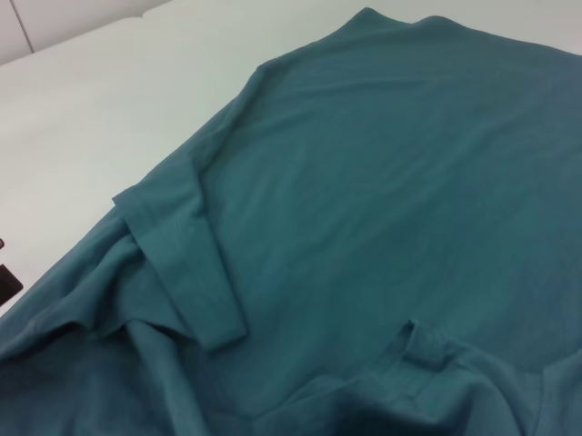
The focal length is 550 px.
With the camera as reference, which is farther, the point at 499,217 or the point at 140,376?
the point at 499,217

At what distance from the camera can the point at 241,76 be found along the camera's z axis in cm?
68.2

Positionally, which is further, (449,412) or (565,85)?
(565,85)

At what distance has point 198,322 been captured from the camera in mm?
372

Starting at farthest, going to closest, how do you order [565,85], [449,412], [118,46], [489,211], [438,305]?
[118,46] → [565,85] → [489,211] → [438,305] → [449,412]

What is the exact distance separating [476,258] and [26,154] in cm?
46.8

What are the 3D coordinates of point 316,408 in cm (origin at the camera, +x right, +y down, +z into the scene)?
(1.1, 10.2, 30.1)

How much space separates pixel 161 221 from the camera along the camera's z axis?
448 millimetres

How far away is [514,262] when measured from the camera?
1.278 feet

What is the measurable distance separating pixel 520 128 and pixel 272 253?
0.271 meters

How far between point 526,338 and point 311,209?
19.2cm

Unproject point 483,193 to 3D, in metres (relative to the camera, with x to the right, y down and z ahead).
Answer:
(0.152, -0.021, 0.451)

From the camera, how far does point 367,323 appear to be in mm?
362

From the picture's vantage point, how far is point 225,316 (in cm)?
37.4

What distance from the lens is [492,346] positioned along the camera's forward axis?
33.7cm

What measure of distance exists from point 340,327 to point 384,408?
73mm

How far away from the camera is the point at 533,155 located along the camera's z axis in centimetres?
48.3

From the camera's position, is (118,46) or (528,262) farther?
(118,46)

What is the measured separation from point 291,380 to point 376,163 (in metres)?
0.234

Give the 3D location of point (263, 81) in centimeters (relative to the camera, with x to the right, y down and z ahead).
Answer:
(-3.9, -16.0, 63.9)

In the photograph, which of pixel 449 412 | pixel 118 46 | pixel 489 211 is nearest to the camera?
pixel 449 412

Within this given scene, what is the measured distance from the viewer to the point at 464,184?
1.517 ft

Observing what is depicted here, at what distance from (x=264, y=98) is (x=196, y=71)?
0.145 metres
